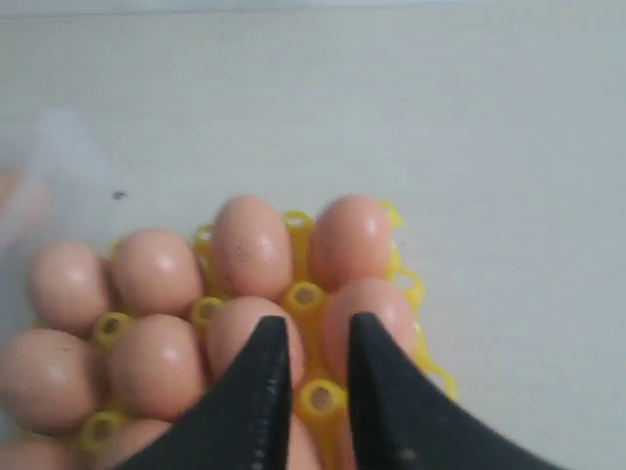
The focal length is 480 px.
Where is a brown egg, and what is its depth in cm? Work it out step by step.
Location: (51, 371)
Edges: (52, 330), (52, 433)
Size in pixels = 433 − 330 = 103 px
Actual size ≈ 4.2 cm
Distance = focal length × actual size ÷ size in pixels = 480 × 4.2 ÷ 103 = 19.6 cm
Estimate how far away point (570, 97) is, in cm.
36.2
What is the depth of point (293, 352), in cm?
19.9
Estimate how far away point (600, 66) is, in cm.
38.0
